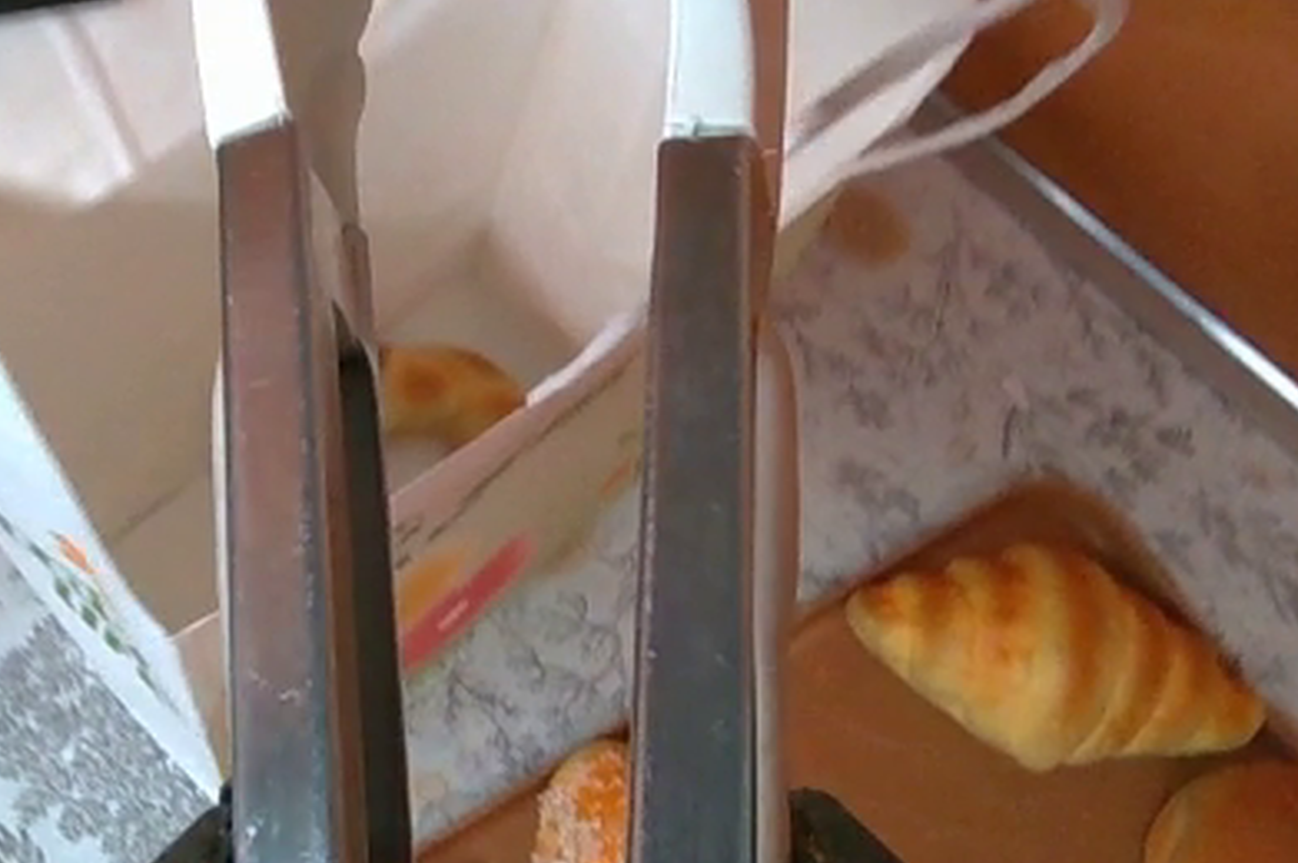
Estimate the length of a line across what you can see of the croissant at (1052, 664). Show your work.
True span: about 7.4 cm
Endpoints: (996, 746), (1113, 577)
Span in the image = sqrt((1113 - 996)^2 + (746 - 577)^2) = 206 px
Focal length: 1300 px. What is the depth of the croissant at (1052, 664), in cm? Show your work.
Depth = focal length * true span / span in the image = 1300 * 7.4 / 206 = 46.7 cm
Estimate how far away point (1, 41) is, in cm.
23.9
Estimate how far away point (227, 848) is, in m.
0.08
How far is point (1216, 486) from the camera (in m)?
0.53
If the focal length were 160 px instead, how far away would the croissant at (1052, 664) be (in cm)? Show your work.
Depth = focal length * true span / span in the image = 160 * 7.4 / 206 = 5.7 cm
